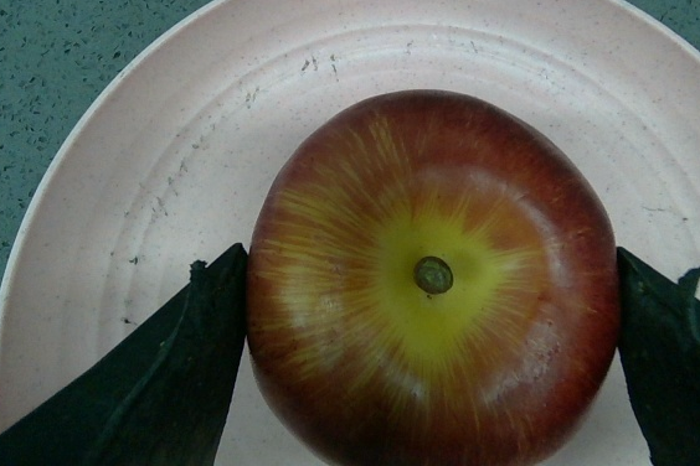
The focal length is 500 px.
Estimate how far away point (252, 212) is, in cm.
15.4
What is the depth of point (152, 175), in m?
0.151
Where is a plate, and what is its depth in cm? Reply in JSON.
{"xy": [157, 181], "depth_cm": 15.2}
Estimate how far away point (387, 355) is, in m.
0.079
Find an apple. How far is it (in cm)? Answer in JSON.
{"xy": [432, 279], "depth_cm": 8.1}
